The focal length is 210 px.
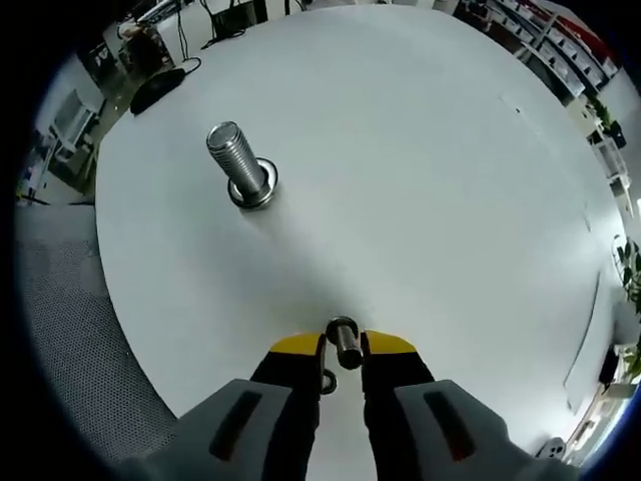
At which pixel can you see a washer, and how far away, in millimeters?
(330, 381), 116 millimeters

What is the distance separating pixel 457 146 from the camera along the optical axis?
6.35 inches

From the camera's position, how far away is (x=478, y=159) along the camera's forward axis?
15.9cm

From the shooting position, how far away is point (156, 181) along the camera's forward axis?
15.0 centimetres

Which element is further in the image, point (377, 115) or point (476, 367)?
point (377, 115)

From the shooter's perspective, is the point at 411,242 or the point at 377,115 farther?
the point at 377,115

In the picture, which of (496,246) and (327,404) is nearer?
(327,404)

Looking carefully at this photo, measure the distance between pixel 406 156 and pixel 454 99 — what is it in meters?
0.136

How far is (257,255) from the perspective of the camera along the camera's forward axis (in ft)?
0.444

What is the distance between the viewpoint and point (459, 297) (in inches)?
5.09

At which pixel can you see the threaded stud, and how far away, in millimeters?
(236,161), 98 millimeters

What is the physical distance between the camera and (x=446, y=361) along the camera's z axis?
4.62 inches

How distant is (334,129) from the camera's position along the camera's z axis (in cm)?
16.1

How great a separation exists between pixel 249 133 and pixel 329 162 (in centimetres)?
7.9

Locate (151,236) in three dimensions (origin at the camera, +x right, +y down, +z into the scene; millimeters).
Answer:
(-161, 0, 137)

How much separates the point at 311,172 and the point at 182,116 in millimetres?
188

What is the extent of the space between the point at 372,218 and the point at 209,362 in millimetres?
160

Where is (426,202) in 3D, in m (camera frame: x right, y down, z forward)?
(0.072, -0.026, 0.146)

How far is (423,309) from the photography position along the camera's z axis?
128 millimetres

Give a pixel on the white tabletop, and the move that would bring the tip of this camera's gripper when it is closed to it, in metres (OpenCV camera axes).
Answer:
(431,180), offset (0.069, -0.101, 0.023)
